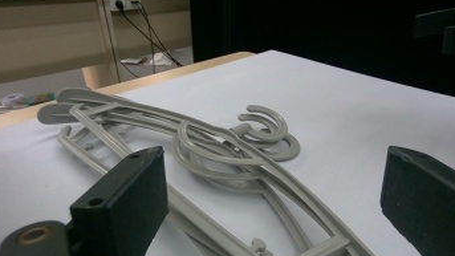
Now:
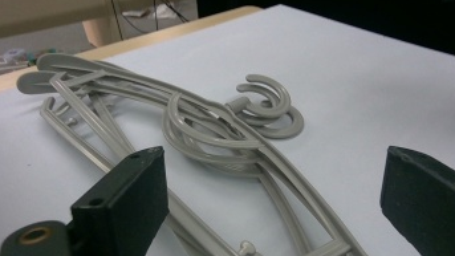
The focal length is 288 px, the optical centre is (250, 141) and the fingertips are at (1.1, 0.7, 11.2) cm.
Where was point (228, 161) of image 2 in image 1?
[233, 177]
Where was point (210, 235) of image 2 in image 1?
[224, 233]
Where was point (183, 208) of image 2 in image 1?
[193, 209]
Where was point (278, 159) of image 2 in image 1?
[280, 173]
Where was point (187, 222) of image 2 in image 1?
[200, 221]
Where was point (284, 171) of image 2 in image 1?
[286, 182]
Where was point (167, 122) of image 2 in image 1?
[177, 147]
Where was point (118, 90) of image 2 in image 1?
[130, 120]
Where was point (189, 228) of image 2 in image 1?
[202, 227]
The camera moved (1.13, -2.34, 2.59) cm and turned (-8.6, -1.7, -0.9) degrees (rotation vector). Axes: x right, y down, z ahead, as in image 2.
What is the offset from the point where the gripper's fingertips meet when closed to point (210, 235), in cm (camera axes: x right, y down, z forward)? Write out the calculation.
Same point in image 1: (224, 233)
Lens distortion: small
With the camera's turn undone = (224, 233) rotated by (8.6, 1.7, 0.9) degrees = (232, 187)
Shift in y = 187 - 235 = -48 px
Pixels from centre = 187 - 141 = 46 px
Depth = (focal length · move down - pixels from centre · move ahead) / shift = (288 · (-2.34) - 46 · 2.59) / (-48) = (-673.92 - 119.14) / (-48) = -793.06 / (-48) = 16.5 cm
Right of the camera = (x - centre x) · depth / focal length = (210 - 250) · 16.5 / 288 = -2.3 cm
Down from the camera = (y - centre y) · depth / focal length = (235 - 141) · 16.5 / 288 = 5.4 cm
From the fingertips = (right, down, depth) - fingertips = (-2.3, 5.4, 16.5) - (1.1, 0.7, 11.2) = (-3.4, 4.7, 5.3) cm
Between the fingers? no
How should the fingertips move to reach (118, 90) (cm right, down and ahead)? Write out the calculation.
Same point in image 1: (130, 120)
Lens distortion: small
With the camera's turn undone = (130, 120) rotated by (8.6, 1.7, 0.9) degrees = (138, 74)
Shift in x = 138 - 118 = 20 px
Pixels from centre = 138 - 250 = -112 px
Depth = (focal length · move right - pixels from centre · move ahead) / shift = (288 · 1.13 - (-112) · 2.59) / 20 = (325.44 - (-290.08)) / 20 = 615.52 / 20 = 30.8 cm
Right of the camera = (x - centre x) · depth / focal length = (118 - 250) · 30.8 / 288 = -14.1 cm
Down from the camera = (y - centre y) · depth / focal length = (90 - 141) · 30.8 / 288 = -5.5 cm
From the fingertips = (right, down, depth) - fingertips = (-14.1, -5.5, 30.8) - (1.1, 0.7, 11.2) = (-15.2, -6.2, 19.6) cm
Between the fingers? no
